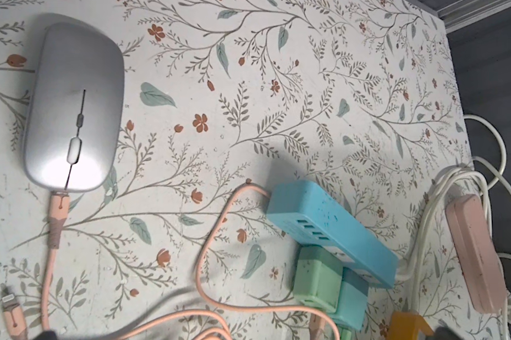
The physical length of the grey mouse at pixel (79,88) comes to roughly 11cm.
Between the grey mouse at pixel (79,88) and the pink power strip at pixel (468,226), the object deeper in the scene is the pink power strip.
